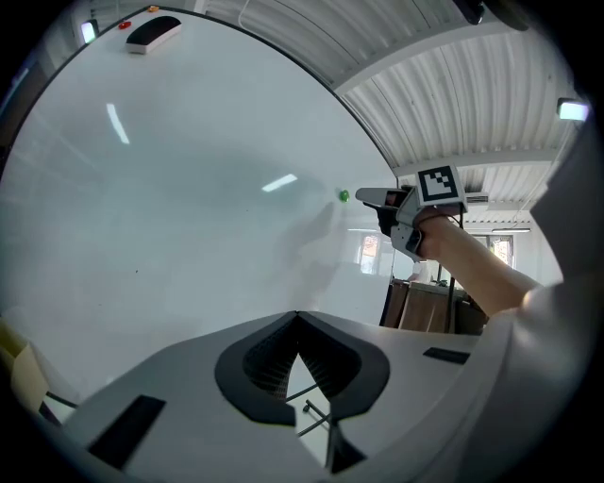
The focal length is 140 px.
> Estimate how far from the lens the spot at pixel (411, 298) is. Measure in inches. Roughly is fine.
60 inches
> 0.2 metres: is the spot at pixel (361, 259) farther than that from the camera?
Yes
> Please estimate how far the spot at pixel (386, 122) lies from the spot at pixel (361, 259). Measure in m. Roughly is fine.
2.01 metres
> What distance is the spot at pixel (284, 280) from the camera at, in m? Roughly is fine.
0.24 metres
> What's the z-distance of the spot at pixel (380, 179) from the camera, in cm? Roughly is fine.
52 centimetres
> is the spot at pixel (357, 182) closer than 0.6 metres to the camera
Yes
